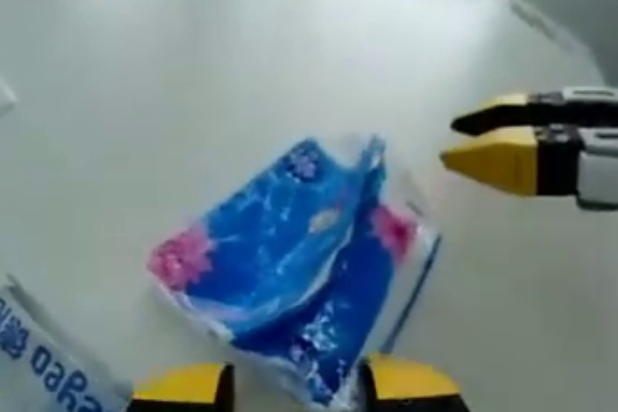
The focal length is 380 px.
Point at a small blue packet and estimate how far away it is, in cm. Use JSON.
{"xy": [304, 270], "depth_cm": 16.0}
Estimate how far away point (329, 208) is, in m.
0.187
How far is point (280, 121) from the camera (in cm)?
26.5
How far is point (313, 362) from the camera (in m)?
0.153
